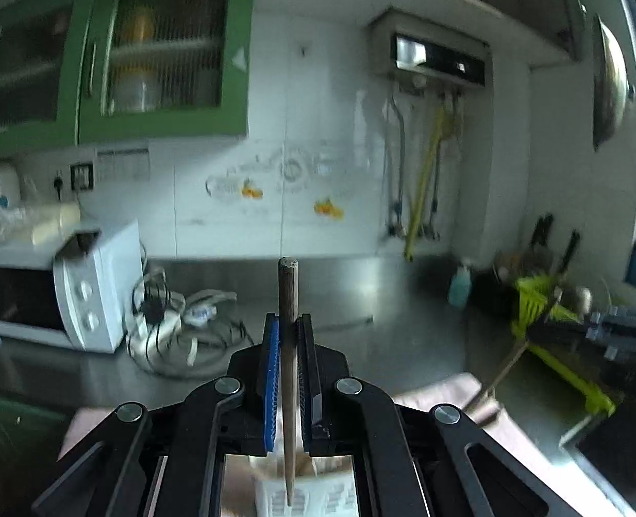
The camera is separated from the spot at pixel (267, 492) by twenty-six centimetres.
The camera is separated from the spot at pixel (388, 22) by sixty-nine centimetres.
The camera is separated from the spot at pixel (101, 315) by fifty-six centimetres.
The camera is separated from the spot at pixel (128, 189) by eighty-one centimetres.
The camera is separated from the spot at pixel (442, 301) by one hundred three centimetres.
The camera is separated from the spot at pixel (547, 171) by eighty-eight centimetres.
